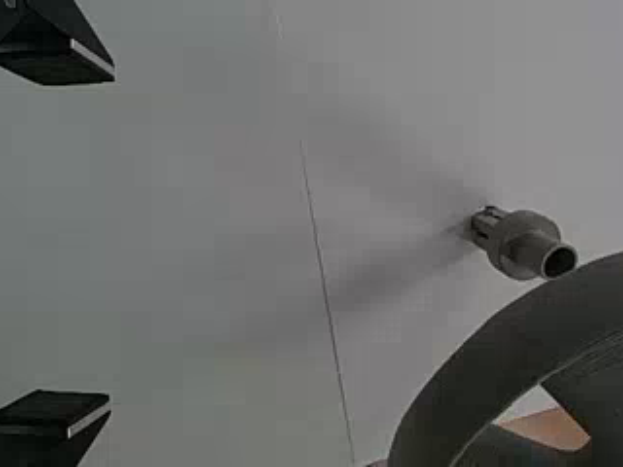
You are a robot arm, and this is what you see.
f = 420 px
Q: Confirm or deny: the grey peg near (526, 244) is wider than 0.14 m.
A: no
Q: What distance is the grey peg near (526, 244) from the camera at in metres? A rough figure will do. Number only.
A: 0.38
